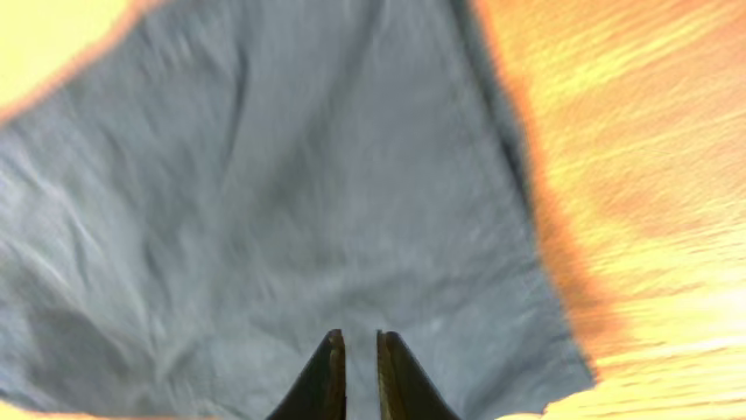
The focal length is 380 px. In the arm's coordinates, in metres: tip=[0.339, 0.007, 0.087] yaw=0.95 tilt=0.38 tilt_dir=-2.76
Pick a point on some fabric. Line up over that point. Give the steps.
Fabric: pixel (262, 180)
Where the gripper would land: (436, 233)
Gap right in the picture ≈ -0.103 m
Gap up in the picture ≈ 0.021 m
Picture right, in the arm's axes = (cos(yaw), sin(yaw)) = (cos(0.95), sin(0.95)) = (0.582, 0.813)
Picture up, in the arm's axes = (-sin(yaw), cos(yaw)) = (-0.813, 0.582)
Move = gap right × picture right + gap up × picture up = -0.103 × (0.582, 0.813) + 0.021 × (-0.813, 0.582) = (-0.077, -0.072) m
New position = tip + move = (0.339, 0.007) + (-0.077, -0.072) = (0.262, -0.065) m
Length of the move = √((-0.077)² + (-0.072)²) = 0.105 m
Lined up before moving (within 0.02 m)? 0.105 ≥ 0.02, so no
